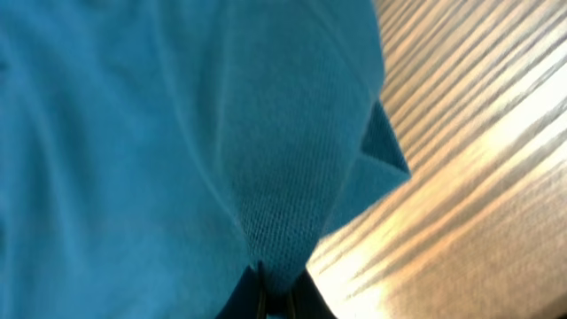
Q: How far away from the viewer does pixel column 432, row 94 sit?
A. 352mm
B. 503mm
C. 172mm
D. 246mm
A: C
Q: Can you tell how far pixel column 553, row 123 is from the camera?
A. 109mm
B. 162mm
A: B
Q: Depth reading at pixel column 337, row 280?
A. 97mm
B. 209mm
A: B
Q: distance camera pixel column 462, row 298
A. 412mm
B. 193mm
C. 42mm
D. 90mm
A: B
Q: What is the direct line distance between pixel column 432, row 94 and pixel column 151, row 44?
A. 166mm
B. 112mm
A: A
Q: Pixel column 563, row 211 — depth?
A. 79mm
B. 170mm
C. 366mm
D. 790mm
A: B
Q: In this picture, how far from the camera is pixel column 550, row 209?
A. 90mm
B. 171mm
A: B
